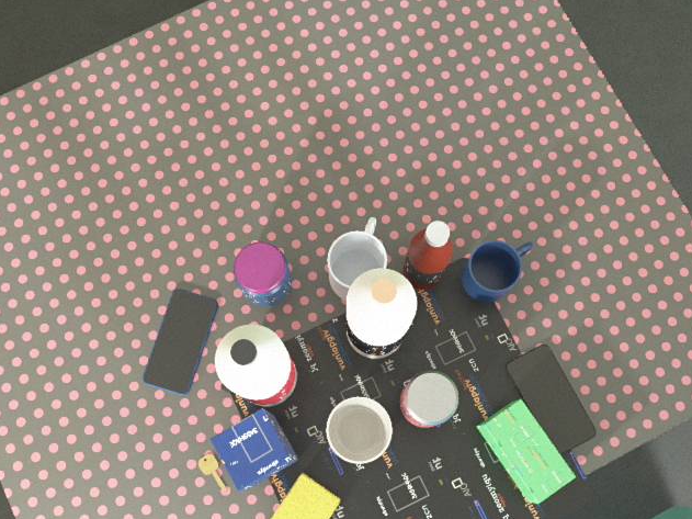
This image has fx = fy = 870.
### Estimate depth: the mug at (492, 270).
Roughly 134 centimetres.

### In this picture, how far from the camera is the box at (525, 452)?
I'd say 121 centimetres.

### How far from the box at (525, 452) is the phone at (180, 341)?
Estimated: 53 centimetres.

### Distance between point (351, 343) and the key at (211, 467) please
Straight line: 27 centimetres.

